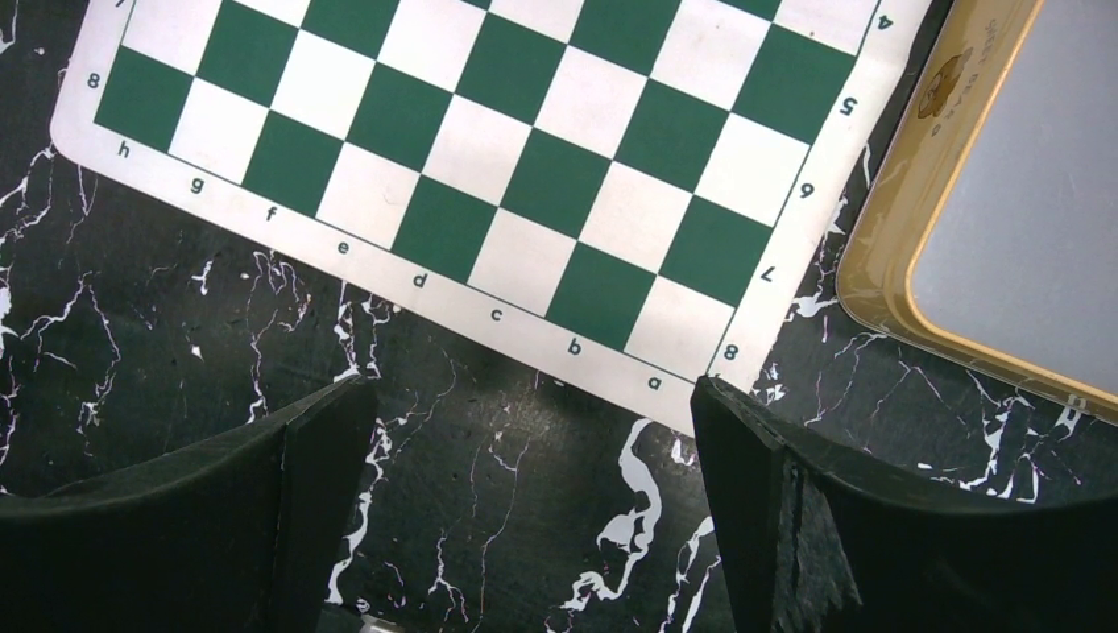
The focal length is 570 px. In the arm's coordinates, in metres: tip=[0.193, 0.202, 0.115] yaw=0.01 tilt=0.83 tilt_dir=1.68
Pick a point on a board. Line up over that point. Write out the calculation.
Board: pixel (557, 165)
Going straight down, the gripper lands at: (563, 351)
Gap right in the picture ≈ -0.002 m
Gap up in the picture ≈ 0.080 m
Picture right, in the arm's axes = (cos(yaw), sin(yaw)) = (cos(0.01), sin(0.01)) = (1.000, 0.010)
Picture up, in the arm's axes = (-sin(yaw), cos(yaw)) = (-0.010, 1.000)
Move = gap right × picture right + gap up × picture up = -0.002 × (1.000, 0.010) + 0.080 × (-0.010, 1.000) = (-0.003, 0.080) m
New position = tip + move = (0.193, 0.202) + (-0.003, 0.080) = (0.190, 0.282) m
Length of the move = √((-0.003)² + 0.080²) = 0.080 m
Lined up to begin with (within 0.02 m)? 0.080 ≥ 0.02, so no
